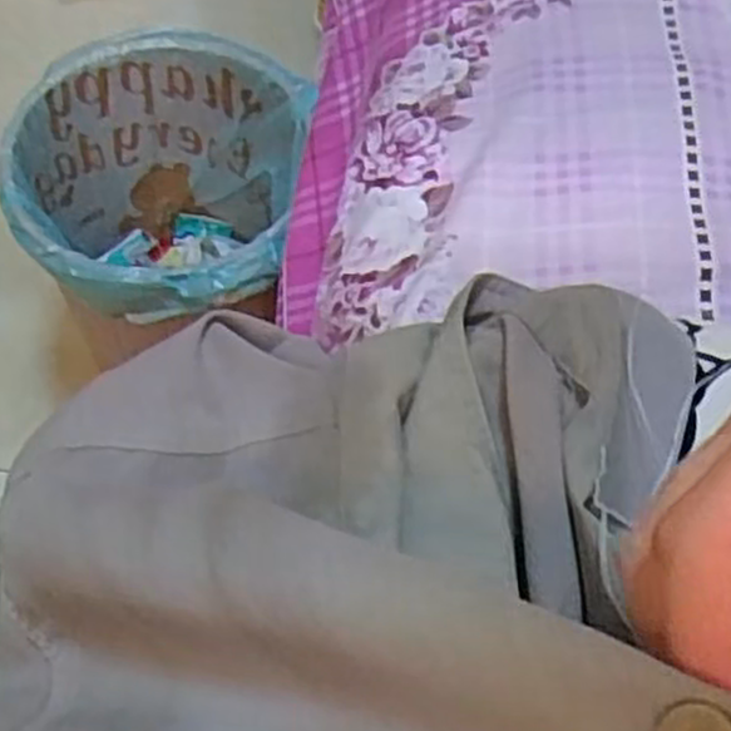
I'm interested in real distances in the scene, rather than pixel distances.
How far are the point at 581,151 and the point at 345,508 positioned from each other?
1.068 ft

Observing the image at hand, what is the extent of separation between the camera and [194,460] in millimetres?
327

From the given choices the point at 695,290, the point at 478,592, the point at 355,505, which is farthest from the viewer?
the point at 695,290

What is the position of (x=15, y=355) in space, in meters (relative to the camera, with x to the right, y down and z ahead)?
(-0.348, -0.010, 0.954)

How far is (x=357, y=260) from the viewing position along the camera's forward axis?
0.551 metres

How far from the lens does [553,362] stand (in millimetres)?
344

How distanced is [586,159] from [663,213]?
5.3 centimetres

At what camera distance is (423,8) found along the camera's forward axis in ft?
2.064

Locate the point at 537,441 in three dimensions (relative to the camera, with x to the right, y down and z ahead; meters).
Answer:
(0.058, 0.026, 0.329)

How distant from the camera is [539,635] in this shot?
189 millimetres

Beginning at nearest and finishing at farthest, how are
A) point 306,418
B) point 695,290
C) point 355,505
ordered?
point 355,505, point 306,418, point 695,290

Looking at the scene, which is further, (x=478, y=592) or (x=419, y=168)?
(x=419, y=168)

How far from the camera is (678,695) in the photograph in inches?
6.60

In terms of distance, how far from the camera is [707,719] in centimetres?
16.3

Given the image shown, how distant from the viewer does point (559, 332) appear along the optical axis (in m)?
0.343

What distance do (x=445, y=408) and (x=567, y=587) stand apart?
0.237 feet

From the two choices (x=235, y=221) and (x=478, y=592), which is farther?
(x=235, y=221)

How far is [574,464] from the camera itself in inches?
12.57

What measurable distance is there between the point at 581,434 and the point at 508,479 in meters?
0.028

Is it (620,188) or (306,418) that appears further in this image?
(620,188)

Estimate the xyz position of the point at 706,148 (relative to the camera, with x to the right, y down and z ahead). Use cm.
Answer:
(19.1, -12.2, 55.5)

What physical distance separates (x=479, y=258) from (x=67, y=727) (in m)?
0.317

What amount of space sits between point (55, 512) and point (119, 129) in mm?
640
